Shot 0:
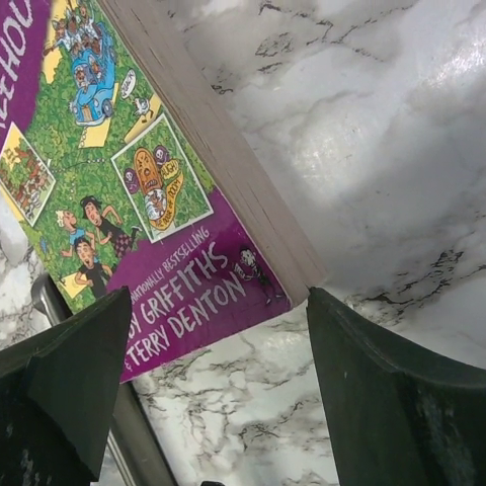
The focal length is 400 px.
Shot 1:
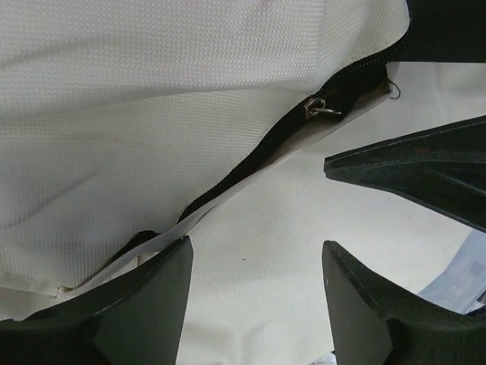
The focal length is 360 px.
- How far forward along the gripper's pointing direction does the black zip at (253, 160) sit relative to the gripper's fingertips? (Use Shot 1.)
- 1.0 in
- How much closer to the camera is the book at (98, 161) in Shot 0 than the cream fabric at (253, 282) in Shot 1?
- 1.6 in
